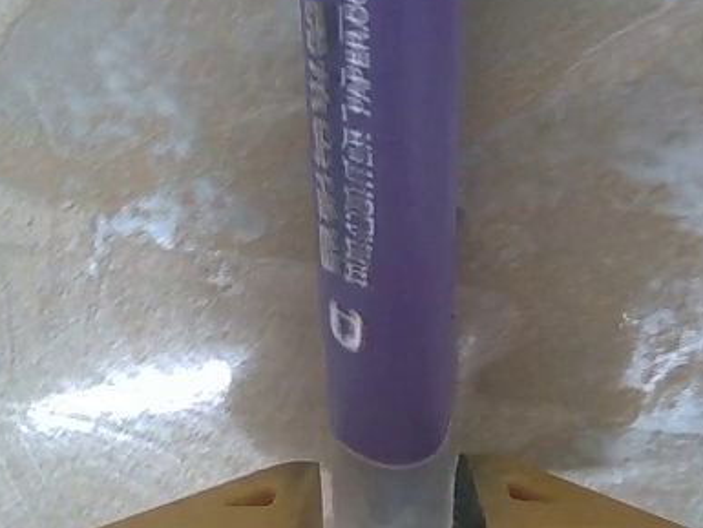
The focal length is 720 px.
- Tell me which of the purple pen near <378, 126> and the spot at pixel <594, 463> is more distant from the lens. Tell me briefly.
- The spot at pixel <594, 463> is further away.
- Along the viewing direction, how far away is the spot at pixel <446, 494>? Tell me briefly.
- I'd estimate 95 millimetres.
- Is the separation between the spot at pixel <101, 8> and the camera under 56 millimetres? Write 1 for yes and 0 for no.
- 0
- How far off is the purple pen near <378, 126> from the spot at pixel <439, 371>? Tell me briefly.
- About 29 millimetres.
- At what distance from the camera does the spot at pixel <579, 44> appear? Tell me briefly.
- The depth is 72 millimetres.
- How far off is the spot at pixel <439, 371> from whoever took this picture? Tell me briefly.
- 79 millimetres.
